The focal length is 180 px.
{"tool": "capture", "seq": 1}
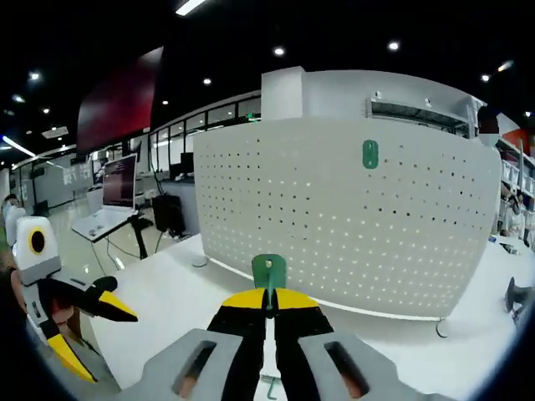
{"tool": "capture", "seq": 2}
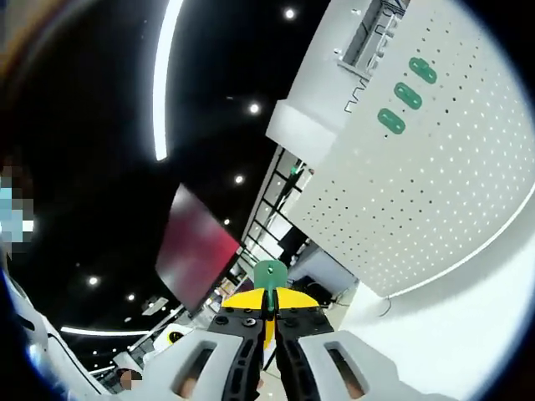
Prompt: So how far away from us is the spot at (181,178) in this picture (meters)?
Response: 2.654 meters

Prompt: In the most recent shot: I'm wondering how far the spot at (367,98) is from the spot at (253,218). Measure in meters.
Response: 5.453 meters

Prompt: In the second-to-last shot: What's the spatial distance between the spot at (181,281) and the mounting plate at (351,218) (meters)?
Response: 0.432 meters

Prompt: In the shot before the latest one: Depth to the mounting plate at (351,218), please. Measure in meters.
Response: 0.274 meters

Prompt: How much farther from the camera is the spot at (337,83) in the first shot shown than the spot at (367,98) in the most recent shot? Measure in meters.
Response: 1.908 meters

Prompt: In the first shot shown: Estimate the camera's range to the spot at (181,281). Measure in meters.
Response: 0.399 meters

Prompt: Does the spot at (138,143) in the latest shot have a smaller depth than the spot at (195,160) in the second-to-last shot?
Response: No

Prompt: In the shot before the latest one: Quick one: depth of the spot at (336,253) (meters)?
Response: 0.301 meters

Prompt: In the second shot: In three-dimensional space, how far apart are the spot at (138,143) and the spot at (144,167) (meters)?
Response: 0.385 meters

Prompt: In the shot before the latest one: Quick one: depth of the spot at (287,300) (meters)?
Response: 0.090 meters

